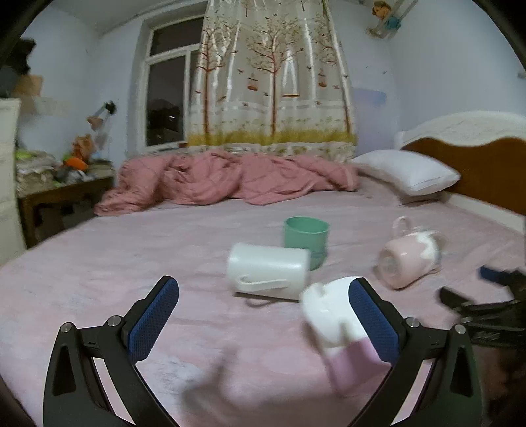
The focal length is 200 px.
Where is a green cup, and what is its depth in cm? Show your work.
Position in the image: (309, 237)
Edge pixels: (283, 241), (326, 245)
Span in pixels = √((326 - 283)² + (245 - 241)²) = 43 px
True span ≈ 8.3 cm
Distance = focal length × true span / span in pixels = 200 × 8.3 / 43 = 38.6 cm
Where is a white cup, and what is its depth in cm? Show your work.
Position in the image: (274, 272)
Edge pixels: (227, 267), (309, 275)
Span in pixels = √((309 - 227)² + (275 - 267)²) = 82 px
True span ≈ 11.3 cm
Distance = focal length × true span / span in pixels = 200 × 11.3 / 82 = 27.6 cm
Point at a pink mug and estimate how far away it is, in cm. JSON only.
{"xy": [413, 254], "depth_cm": 25.0}
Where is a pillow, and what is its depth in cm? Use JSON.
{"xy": [417, 174], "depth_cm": 70.2}
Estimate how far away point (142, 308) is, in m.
0.073
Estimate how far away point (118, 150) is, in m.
1.329
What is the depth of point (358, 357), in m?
0.117
